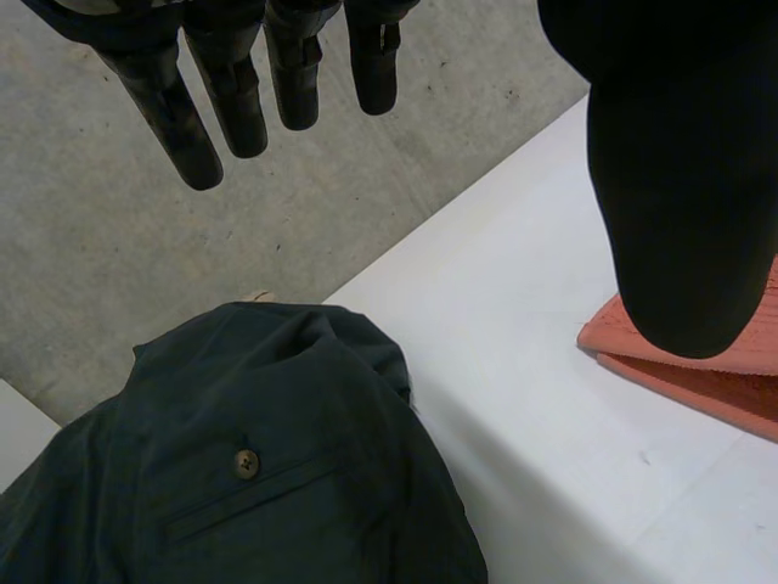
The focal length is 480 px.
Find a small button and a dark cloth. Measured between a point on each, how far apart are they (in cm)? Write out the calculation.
Small button: at (247, 461), depth ≈ 25.9 cm
Dark cloth: at (136, 495), depth ≈ 26.7 cm
Difference across the image ≈ 6.9 cm
Depth difference = 26.7 − 25.9 = 0.8 cm
Straight-line distance = √(difference across the image² + depth difference²) = √(6.9² + 0.8²) = 6.9 cm
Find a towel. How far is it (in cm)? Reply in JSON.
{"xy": [731, 386], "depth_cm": 22.2}
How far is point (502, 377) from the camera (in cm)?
32.1
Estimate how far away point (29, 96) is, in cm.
52.8
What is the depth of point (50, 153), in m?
0.545
